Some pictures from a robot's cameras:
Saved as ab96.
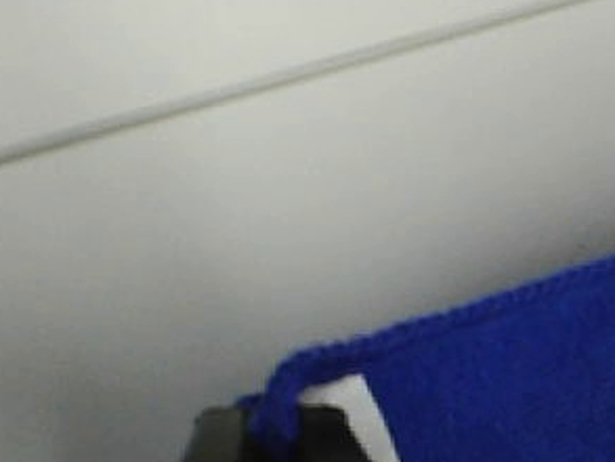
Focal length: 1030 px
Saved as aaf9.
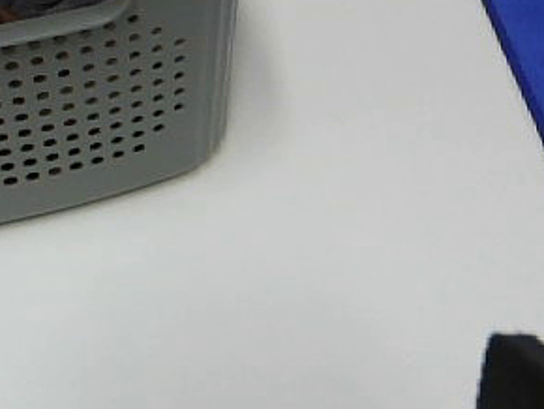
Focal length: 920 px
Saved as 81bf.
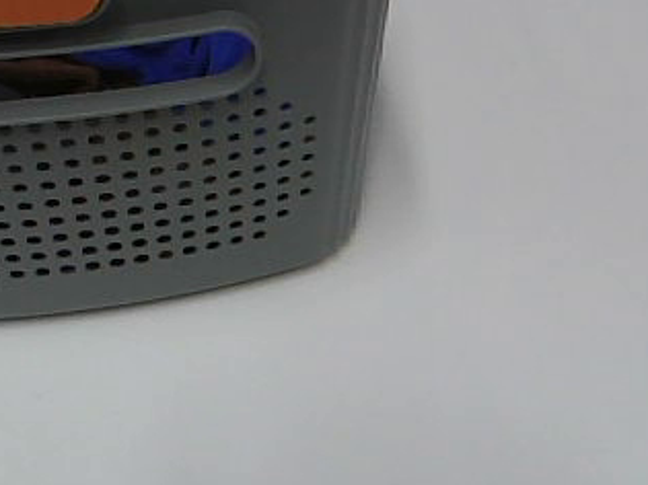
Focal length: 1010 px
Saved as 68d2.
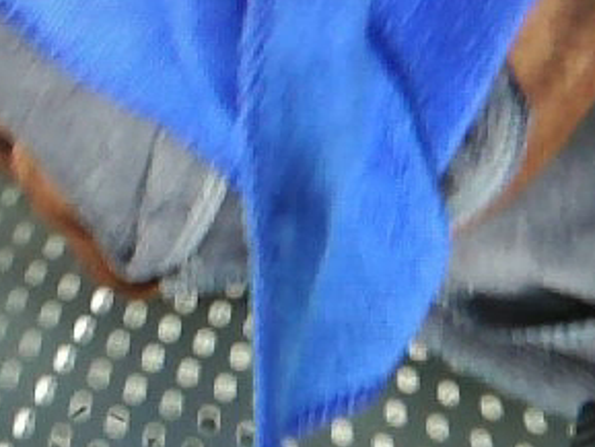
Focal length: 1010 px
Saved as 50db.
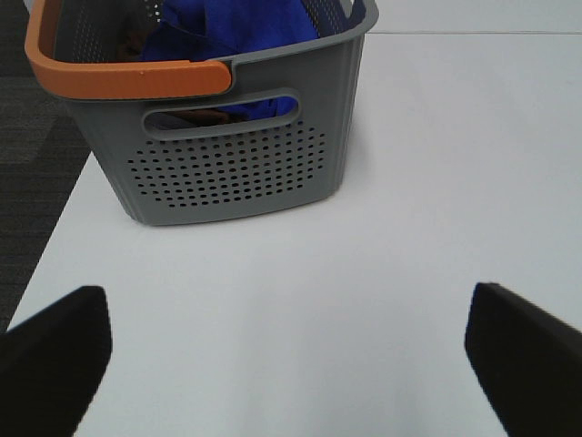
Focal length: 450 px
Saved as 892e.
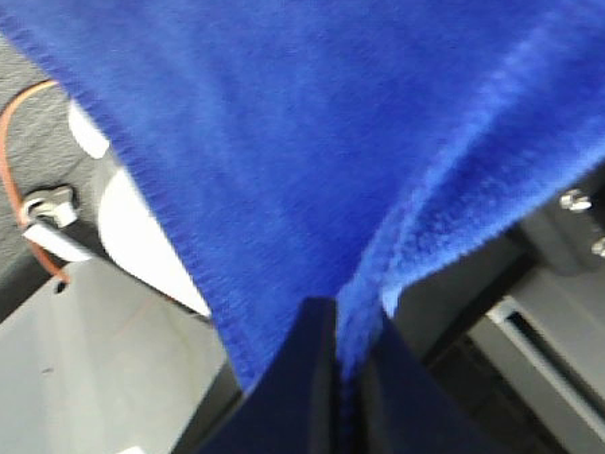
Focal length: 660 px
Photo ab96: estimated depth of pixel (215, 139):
24 cm
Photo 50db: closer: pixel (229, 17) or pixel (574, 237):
pixel (574, 237)
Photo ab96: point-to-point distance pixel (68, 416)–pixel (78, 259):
3 cm
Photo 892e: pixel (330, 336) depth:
10 cm
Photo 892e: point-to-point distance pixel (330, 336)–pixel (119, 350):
83 cm
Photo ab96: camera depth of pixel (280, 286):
23 cm
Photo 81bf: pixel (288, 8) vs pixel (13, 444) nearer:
pixel (288, 8)
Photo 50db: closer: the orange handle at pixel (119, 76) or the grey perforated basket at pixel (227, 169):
the orange handle
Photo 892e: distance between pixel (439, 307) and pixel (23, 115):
75 cm
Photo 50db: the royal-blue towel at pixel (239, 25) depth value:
53 cm
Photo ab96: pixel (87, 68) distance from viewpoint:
24 cm
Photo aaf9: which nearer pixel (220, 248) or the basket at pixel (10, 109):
the basket at pixel (10, 109)
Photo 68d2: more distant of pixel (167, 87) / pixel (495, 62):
pixel (167, 87)
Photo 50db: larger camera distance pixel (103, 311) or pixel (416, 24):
pixel (416, 24)
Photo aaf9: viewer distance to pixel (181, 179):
47 cm
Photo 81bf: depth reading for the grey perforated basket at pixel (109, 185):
39 cm
